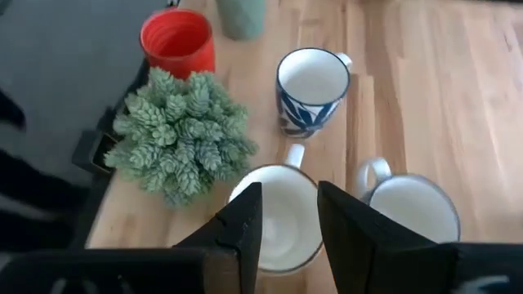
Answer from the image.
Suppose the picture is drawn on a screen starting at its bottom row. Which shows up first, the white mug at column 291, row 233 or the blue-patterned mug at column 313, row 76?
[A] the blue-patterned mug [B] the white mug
[B] the white mug
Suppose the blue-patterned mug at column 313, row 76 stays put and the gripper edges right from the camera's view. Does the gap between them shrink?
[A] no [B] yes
[B] yes
